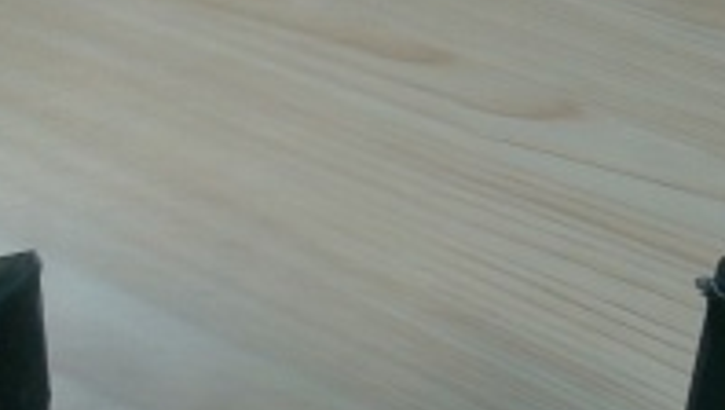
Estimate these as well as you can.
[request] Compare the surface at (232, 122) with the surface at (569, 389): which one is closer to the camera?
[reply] surface at (569, 389)
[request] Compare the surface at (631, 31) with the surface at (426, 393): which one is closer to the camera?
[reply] surface at (426, 393)
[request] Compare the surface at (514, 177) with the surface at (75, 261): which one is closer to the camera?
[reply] surface at (75, 261)
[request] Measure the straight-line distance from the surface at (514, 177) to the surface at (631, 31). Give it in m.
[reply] 0.069
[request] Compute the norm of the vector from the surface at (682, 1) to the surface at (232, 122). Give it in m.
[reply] 0.137
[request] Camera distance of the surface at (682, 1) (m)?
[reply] 0.234
